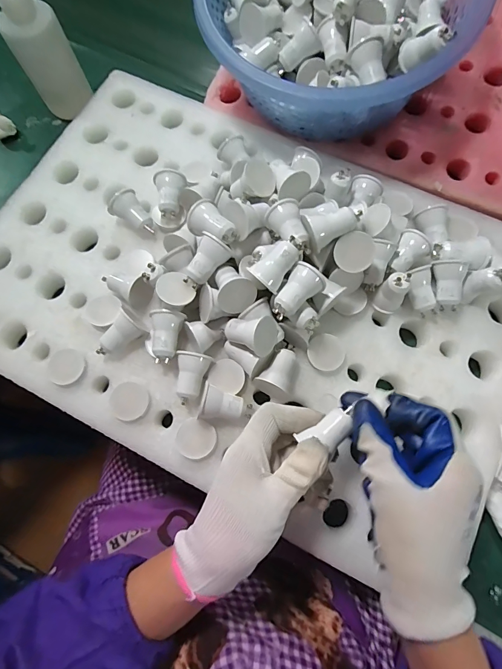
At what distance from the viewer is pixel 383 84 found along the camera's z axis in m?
0.329

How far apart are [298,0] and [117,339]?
38.4 cm

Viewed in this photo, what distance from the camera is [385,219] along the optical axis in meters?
0.331

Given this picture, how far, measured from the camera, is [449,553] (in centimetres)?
21.5

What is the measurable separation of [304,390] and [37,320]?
273 mm

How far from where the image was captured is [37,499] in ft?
3.595

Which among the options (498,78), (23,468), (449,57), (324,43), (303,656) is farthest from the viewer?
(23,468)

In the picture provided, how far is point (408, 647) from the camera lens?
25.4cm

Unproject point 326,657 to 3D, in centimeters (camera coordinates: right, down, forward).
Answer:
(5.9, 25.3, 28.4)

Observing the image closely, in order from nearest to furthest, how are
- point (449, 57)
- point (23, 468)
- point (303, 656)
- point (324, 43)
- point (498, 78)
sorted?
point (303, 656) < point (449, 57) < point (324, 43) < point (498, 78) < point (23, 468)

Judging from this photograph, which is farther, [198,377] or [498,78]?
[498,78]

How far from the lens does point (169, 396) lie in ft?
1.113

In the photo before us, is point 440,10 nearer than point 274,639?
No

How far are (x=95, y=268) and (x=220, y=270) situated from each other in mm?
144

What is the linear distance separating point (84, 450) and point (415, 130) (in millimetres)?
1151

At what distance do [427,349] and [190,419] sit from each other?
0.235 meters

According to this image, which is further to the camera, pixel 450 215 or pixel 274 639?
pixel 450 215

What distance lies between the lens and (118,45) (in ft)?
1.899

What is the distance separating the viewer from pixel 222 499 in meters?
0.251

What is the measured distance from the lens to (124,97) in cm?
44.5

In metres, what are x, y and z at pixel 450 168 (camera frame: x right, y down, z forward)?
(0.223, -0.185, 0.404)

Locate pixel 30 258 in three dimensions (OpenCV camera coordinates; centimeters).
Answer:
(-23.6, -8.1, 38.8)

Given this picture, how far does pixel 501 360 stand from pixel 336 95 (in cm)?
29.4
